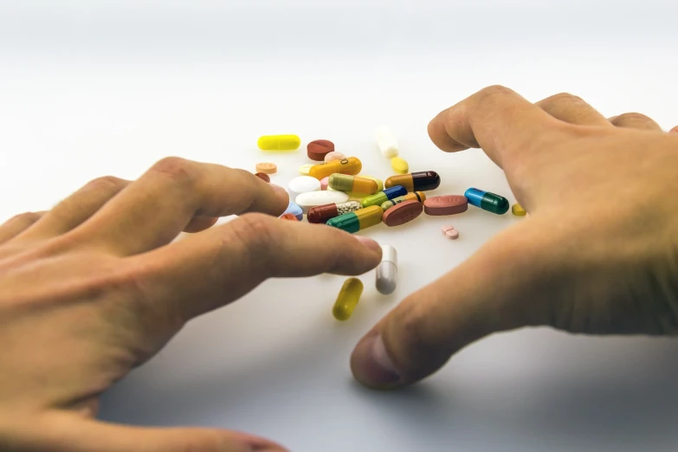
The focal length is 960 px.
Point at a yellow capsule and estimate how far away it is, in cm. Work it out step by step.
Location: (352, 184)
Edge pixels: (329, 180), (377, 188)
Size in pixels = √((377 − 329)² + (188 − 180)²) = 49 px
Actual size ≈ 1.8 cm
Depth = focal length × actual size ÷ size in pixels = 960 × 1.8 ÷ 49 = 35.3 cm
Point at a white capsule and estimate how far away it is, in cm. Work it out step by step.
Location: (387, 270)
Edge pixels: (385, 294), (389, 245)
Size in pixels = √((389 − 385)² + (294 − 245)²) = 49 px
Actual size ≈ 1.6 cm
Depth = focal length × actual size ÷ size in pixels = 960 × 1.6 ÷ 49 = 31.3 cm
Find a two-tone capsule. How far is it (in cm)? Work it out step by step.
Location: (415, 181)
Edge pixels: (384, 184), (439, 180)
Size in pixels = √((439 − 384)² + (184 − 180)²) = 55 px
Actual size ≈ 2.1 cm
Depth = focal length × actual size ÷ size in pixels = 960 × 2.1 ÷ 55 = 36.7 cm
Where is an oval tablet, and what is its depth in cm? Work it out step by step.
Location: (319, 198)
Edge pixels: (294, 201), (347, 195)
Size in pixels = √((347 − 294)² + (201 − 195)²) = 53 px
Actual size ≈ 2.0 cm
Depth = focal length × actual size ÷ size in pixels = 960 × 2.0 ÷ 53 = 36.2 cm
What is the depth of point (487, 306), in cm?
24.9
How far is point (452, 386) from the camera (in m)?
0.274
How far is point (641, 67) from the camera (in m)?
0.468
